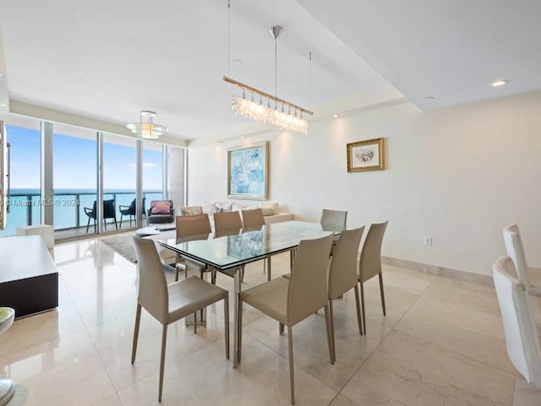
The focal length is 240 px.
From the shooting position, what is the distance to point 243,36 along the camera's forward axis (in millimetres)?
2438

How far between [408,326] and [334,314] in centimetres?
64

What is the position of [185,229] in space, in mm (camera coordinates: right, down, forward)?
(-955, 300, 2720)

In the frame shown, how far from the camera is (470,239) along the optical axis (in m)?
3.32

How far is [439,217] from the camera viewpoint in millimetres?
3508

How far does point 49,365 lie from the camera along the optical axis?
5.42ft

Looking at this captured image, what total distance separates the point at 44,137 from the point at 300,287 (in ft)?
20.8

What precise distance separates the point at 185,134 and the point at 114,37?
14.7 ft

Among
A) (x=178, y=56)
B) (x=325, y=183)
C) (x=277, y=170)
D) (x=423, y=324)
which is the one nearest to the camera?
(x=423, y=324)

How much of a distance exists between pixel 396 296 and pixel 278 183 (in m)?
3.22

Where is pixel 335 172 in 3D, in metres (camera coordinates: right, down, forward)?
(1.16, -0.55, 4.46)

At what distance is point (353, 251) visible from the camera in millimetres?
2039

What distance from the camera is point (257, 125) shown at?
5470 millimetres

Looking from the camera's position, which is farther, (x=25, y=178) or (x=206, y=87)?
(x=25, y=178)

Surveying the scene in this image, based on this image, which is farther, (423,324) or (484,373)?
(423,324)

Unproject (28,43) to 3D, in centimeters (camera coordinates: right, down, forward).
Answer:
(-262, -173, 256)

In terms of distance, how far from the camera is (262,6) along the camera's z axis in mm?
2028

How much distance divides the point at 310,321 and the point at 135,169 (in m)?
6.22

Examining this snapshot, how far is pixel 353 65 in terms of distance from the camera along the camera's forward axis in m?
2.99

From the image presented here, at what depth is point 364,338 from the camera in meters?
2.04

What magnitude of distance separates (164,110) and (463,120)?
498 centimetres

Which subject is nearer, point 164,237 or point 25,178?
point 164,237

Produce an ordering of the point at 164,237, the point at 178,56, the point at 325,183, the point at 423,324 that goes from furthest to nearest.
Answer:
the point at 325,183, the point at 164,237, the point at 178,56, the point at 423,324
